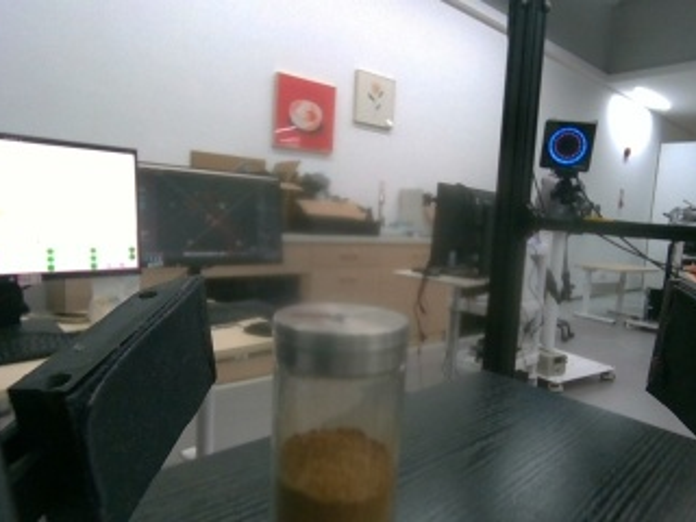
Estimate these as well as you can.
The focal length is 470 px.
The surface at x=444, y=127 and the surface at x=229, y=55: which of them is farther from the lens? Tell me briefly.

Probably the surface at x=444, y=127.

From the camera, how far is the surface at x=640, y=225, in meters? Round it. Tell me briefly.

Roughly 1.1m from the viewpoint.

Estimate the distance between the camera and the surface at x=444, y=125. Report lengths in meters. Round it. Tell me briefly.

Estimated at 4.1m.

